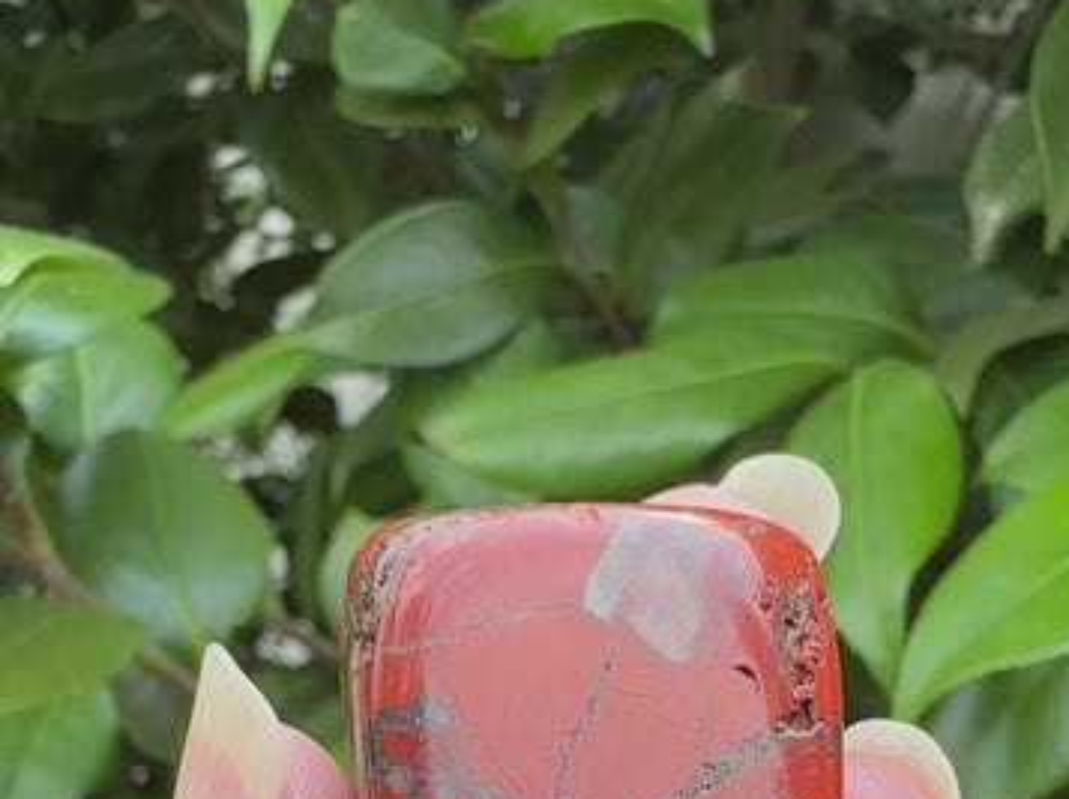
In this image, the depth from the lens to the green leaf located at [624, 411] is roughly 51cm.
